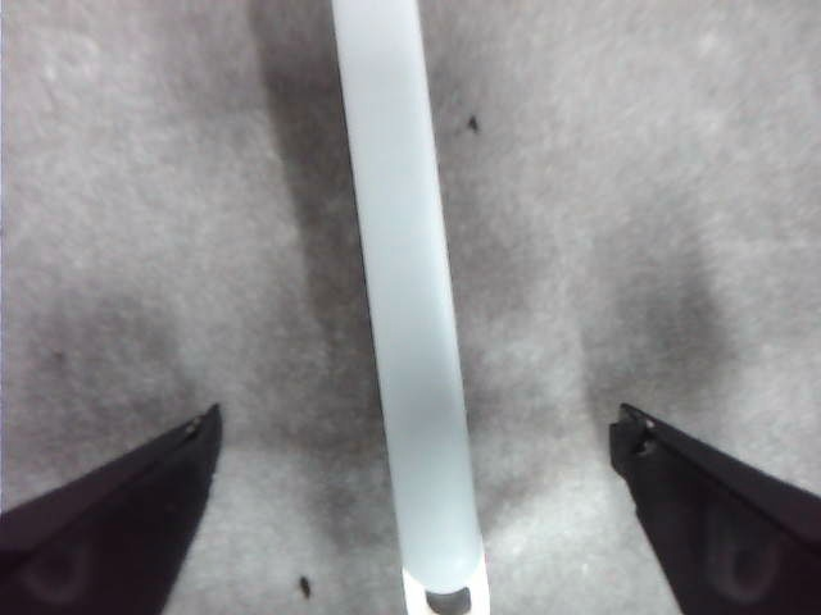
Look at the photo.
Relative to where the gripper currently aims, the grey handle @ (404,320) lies 0.1 inches left and 1.0 inches up.
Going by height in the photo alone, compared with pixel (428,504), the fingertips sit higher.
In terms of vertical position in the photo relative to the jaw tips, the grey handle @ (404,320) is further up.
